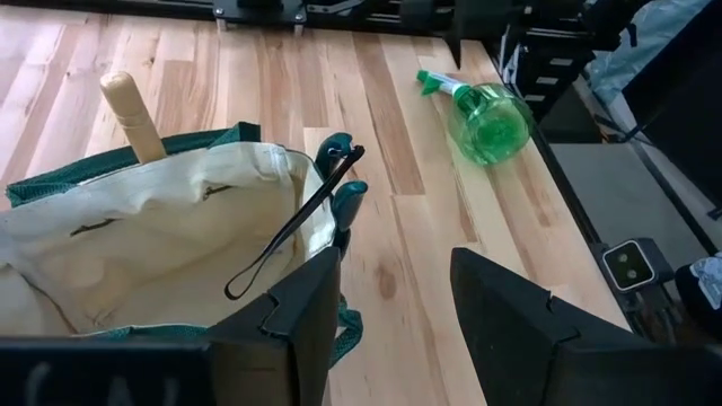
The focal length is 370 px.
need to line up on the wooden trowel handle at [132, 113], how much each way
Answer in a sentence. Aligning the claw with the wooden trowel handle at [132, 113] in the tool frame takes 13.9 cm left and 3.5 cm up.
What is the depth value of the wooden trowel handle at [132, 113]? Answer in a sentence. In camera coordinates, the wooden trowel handle at [132, 113] has a depth of 20.1 cm.
